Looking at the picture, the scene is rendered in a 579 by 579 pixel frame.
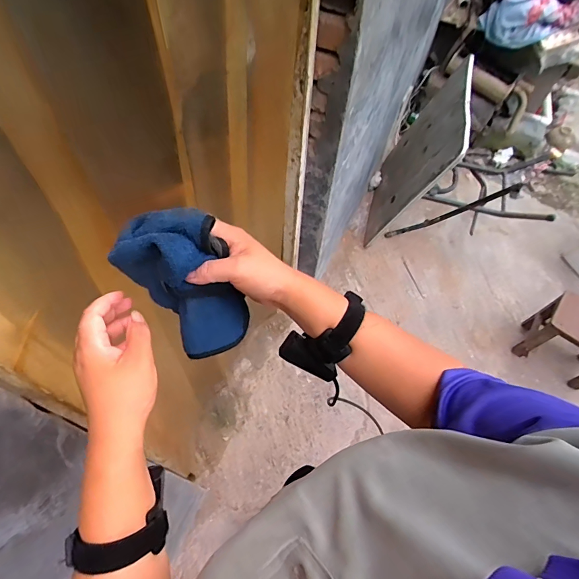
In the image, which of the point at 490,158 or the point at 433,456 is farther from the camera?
the point at 490,158

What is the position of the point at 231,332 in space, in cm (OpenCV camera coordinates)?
(-6.3, 4.7, 41.6)

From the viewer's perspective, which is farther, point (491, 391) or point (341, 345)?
point (341, 345)

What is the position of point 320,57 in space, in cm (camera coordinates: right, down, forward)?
(7.0, -51.7, 84.1)

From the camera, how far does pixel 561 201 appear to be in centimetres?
182.6

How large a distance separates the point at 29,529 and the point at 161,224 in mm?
350

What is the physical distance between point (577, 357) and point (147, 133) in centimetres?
169.7

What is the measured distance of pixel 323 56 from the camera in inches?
32.92

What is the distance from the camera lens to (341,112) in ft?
2.967

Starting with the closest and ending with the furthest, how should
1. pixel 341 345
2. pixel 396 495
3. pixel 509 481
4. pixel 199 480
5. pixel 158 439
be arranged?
pixel 509 481 < pixel 396 495 < pixel 341 345 < pixel 158 439 < pixel 199 480

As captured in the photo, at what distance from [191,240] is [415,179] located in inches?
52.32

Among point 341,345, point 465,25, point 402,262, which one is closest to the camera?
point 341,345

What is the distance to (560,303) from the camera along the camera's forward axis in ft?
4.212

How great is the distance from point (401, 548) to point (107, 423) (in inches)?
9.37

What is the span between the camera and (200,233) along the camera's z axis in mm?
344

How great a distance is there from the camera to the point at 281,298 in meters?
0.385

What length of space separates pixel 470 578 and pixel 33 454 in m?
0.379

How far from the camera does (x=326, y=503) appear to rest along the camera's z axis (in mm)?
274

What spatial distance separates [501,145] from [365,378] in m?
2.215

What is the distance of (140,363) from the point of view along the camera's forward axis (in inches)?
13.04

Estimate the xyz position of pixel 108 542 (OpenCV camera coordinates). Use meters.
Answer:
(-0.141, 0.198, 0.295)

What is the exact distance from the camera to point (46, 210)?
377 mm

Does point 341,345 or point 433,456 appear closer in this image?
point 433,456
